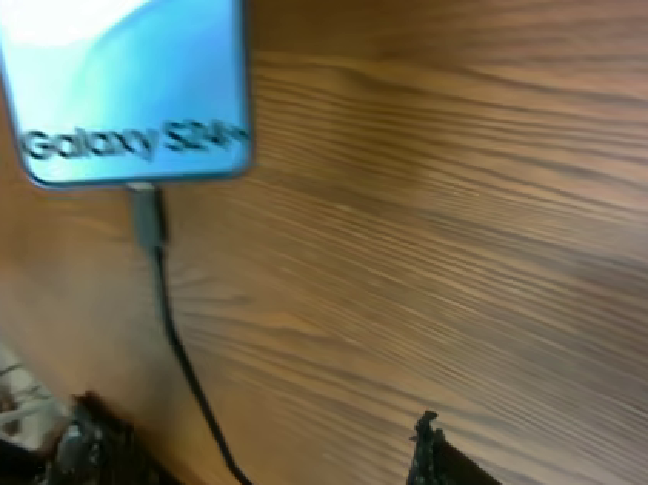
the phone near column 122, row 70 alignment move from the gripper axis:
Left 47 mm, up 65 mm.
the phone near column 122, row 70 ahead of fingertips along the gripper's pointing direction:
89 mm.
